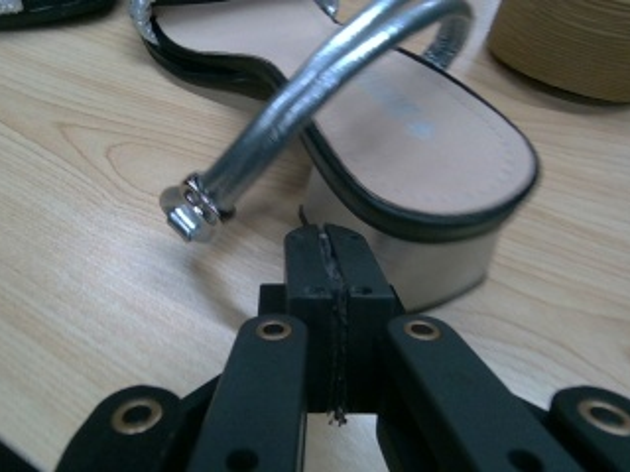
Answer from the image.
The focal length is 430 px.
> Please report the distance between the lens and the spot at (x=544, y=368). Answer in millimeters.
131 mm
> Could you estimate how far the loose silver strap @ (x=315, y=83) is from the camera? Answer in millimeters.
106 mm
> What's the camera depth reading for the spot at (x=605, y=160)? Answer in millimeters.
183 mm
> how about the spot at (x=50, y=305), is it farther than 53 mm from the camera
yep
